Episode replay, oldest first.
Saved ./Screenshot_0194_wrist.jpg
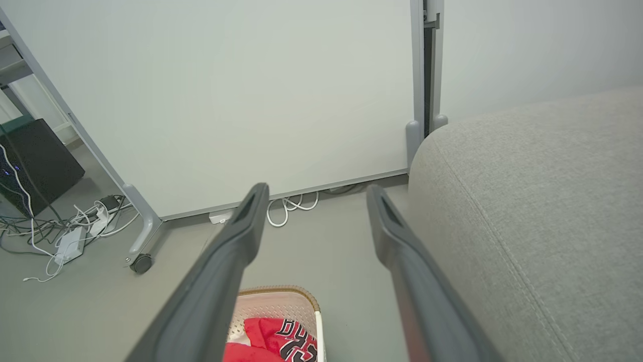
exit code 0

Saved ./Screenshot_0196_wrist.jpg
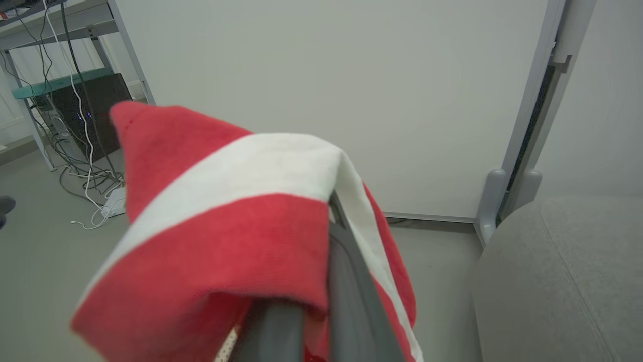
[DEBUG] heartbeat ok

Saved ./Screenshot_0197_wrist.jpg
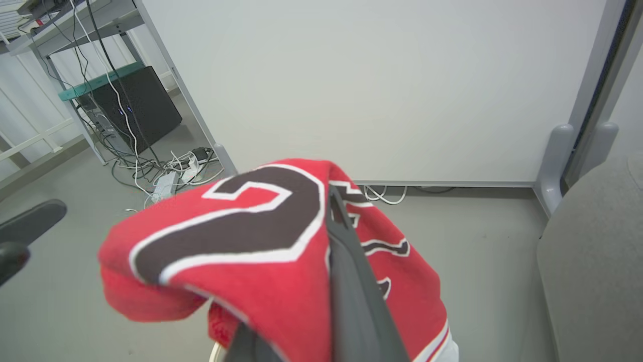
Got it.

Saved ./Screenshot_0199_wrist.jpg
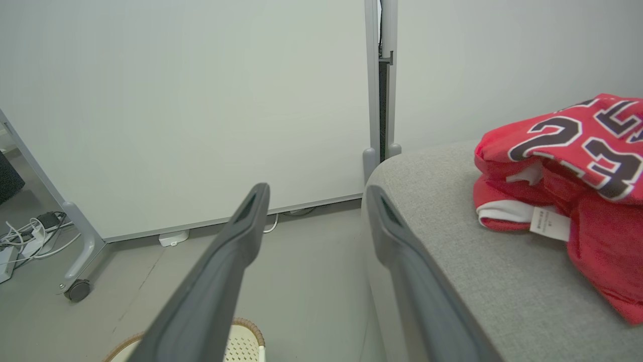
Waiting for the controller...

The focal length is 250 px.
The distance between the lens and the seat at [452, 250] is 0.261 meters.
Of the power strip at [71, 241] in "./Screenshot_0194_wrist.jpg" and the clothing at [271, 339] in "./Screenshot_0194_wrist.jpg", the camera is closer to the clothing.
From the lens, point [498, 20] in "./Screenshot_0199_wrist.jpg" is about 0.578 meters away.
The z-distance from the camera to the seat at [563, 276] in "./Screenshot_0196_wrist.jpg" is 0.261 meters.
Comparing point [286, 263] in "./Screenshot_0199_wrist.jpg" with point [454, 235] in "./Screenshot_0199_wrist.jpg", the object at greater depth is point [286, 263] in "./Screenshot_0199_wrist.jpg".
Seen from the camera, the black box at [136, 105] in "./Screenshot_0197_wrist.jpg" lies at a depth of 1.611 meters.
